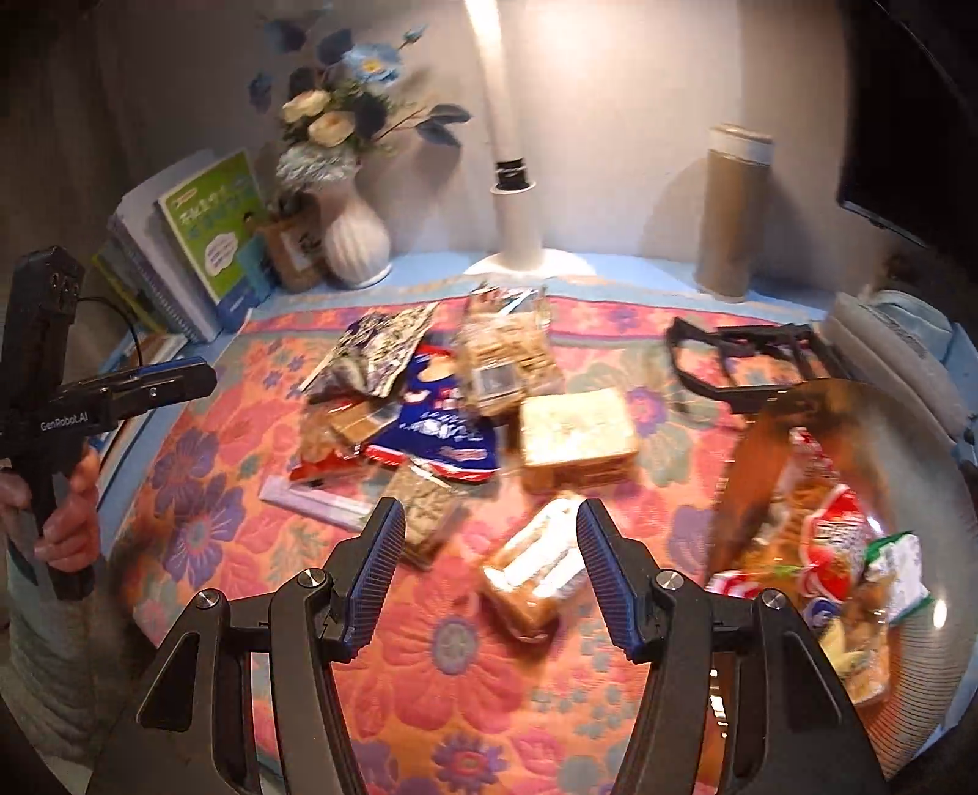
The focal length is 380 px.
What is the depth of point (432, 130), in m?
0.355
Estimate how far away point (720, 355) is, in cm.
28.2
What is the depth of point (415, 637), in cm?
19.4
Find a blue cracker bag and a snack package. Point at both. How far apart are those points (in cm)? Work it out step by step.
Blue cracker bag: pixel (433, 432), depth ≈ 25.6 cm
Snack package: pixel (538, 570), depth ≈ 18.2 cm
Gap in the image plane ≈ 9.3 cm
Depth gap = 25.6 − 18.2 = 7.4 cm
Straight-line distance = √(gap in the image plane² + depth gap²) = √(9.3² + 7.4²) = 11.9 cm
